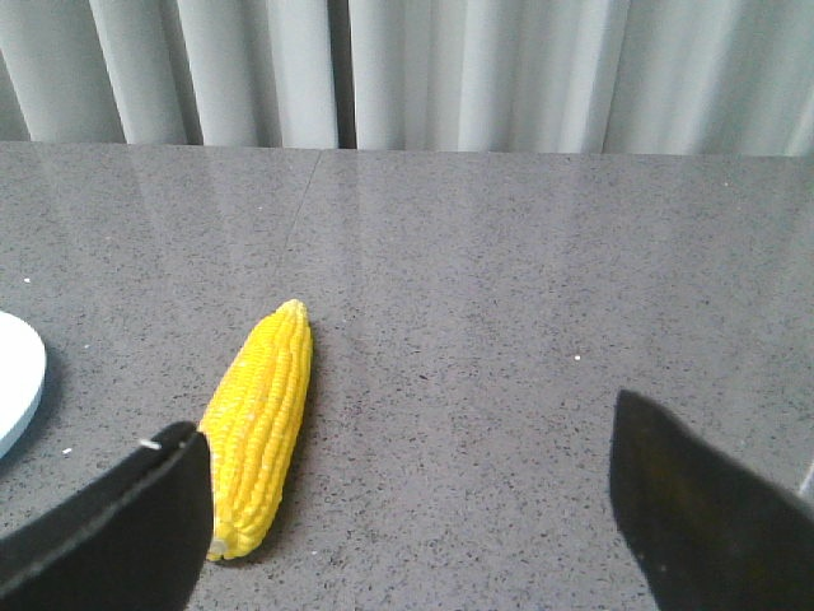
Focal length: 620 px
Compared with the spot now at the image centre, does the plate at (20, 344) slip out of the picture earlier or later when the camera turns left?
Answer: later
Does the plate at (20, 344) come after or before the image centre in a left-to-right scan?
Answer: before
